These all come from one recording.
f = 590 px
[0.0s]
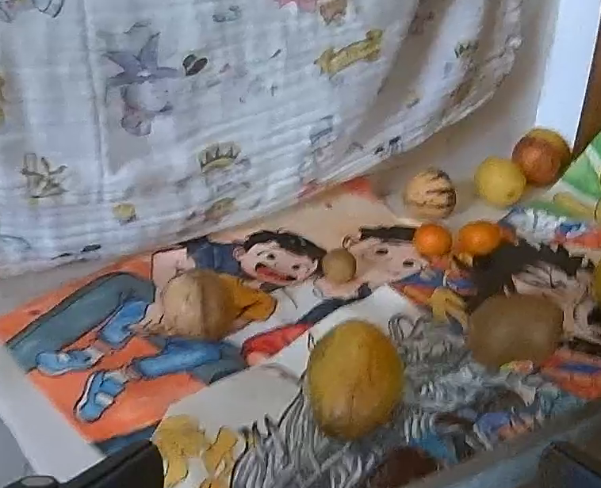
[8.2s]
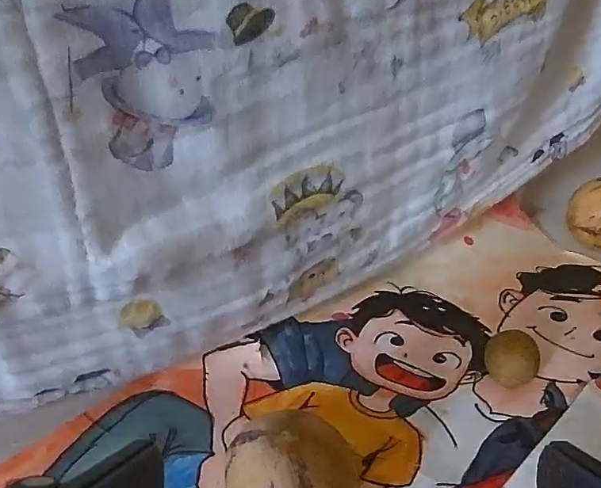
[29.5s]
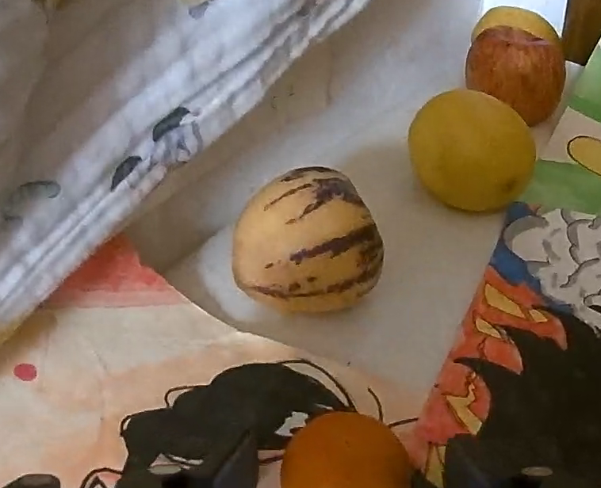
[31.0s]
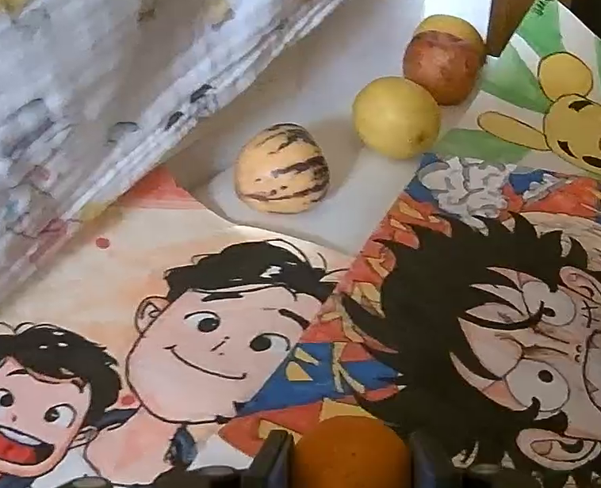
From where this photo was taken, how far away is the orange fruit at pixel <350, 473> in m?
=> 0.132 m
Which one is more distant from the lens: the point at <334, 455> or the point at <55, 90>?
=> the point at <55, 90>
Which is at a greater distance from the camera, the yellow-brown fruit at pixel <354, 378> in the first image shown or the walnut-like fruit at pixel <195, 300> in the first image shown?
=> the walnut-like fruit
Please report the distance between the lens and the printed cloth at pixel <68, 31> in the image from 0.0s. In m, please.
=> 0.321 m
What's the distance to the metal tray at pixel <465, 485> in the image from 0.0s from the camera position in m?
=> 0.269 m
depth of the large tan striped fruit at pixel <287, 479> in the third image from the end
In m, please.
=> 0.183 m
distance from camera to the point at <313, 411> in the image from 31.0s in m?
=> 0.225 m
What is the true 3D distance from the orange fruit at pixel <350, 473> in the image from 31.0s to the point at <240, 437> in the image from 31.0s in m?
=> 0.081 m
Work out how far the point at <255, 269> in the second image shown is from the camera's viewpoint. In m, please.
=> 0.234 m
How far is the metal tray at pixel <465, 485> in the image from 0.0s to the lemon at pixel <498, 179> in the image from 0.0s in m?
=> 0.419 m
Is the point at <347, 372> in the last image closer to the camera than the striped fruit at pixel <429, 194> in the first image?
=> yes
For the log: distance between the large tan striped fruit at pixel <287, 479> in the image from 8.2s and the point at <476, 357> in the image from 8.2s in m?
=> 0.142 m
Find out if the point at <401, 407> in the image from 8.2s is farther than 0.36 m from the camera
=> no
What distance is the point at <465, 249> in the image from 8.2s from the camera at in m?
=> 0.356 m
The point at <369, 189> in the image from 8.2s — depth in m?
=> 0.259 m
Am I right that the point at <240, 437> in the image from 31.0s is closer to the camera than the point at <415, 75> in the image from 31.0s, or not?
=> yes
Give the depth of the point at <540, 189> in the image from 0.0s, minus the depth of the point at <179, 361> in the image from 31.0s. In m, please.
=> 0.452 m
